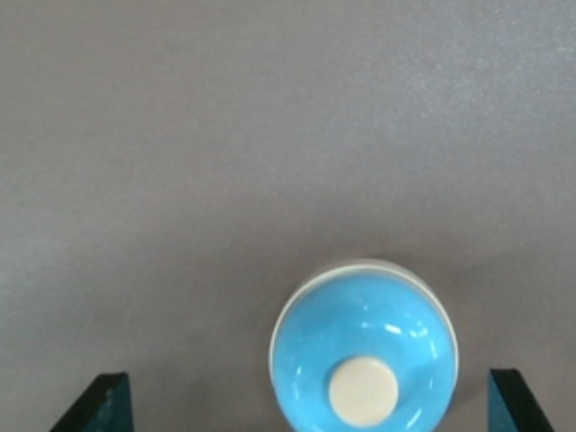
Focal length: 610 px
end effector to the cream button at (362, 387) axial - 0.010 m
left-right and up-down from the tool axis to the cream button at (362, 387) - 0.015 m right and 0.006 m down
